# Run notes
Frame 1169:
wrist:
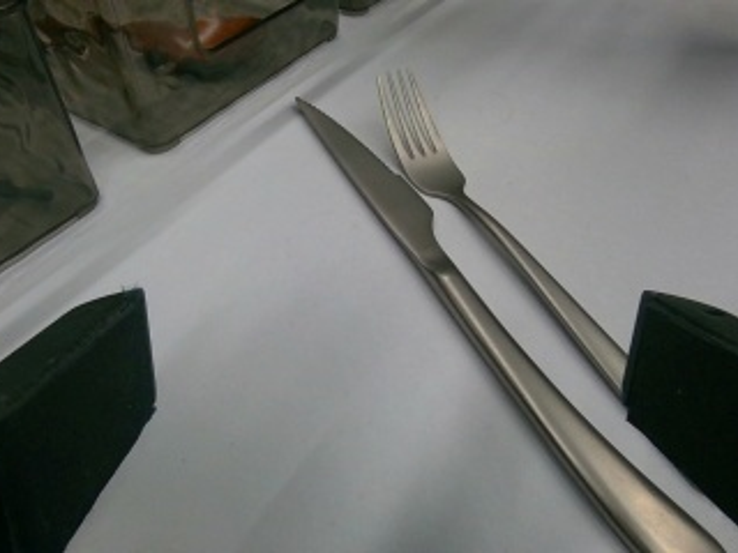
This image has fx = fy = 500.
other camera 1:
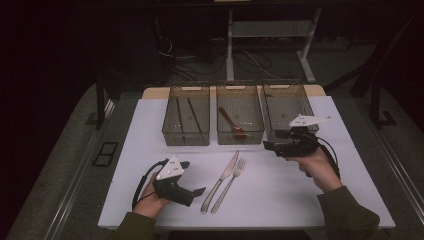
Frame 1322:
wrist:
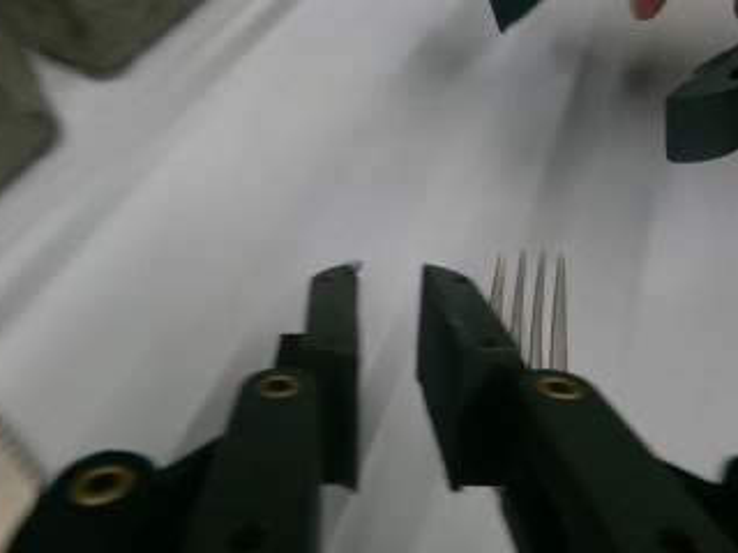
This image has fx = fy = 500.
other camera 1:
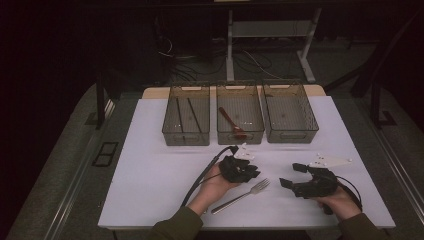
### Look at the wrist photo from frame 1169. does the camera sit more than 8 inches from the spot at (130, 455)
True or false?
false

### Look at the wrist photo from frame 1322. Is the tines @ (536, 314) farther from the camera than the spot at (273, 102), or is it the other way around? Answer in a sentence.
Of the tines @ (536, 314) and the spot at (273, 102), the more distant from the viewpoint is the spot at (273, 102).

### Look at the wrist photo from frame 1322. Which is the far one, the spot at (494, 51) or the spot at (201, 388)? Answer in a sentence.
Given the spot at (494, 51) and the spot at (201, 388), the farther one from the lens is the spot at (494, 51).

